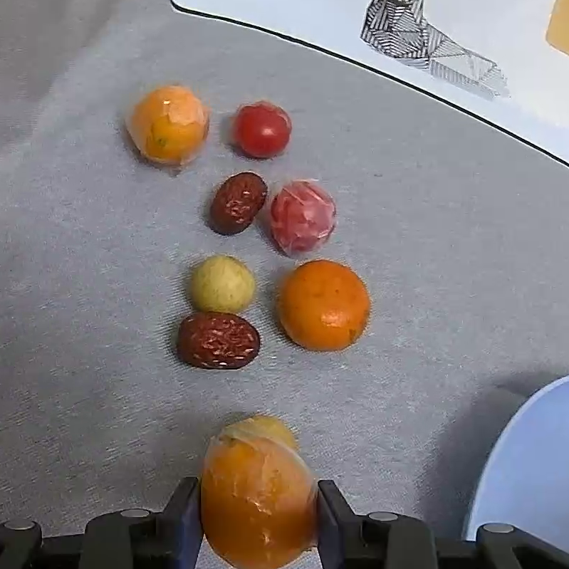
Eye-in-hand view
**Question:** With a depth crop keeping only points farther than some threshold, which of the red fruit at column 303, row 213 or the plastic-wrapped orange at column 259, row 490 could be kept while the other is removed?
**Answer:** The red fruit.

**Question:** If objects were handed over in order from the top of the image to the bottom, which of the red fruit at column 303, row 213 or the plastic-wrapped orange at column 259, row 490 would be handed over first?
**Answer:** The red fruit.

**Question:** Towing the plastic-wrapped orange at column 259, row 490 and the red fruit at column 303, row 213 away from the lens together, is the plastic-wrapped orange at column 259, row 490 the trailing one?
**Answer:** Yes.

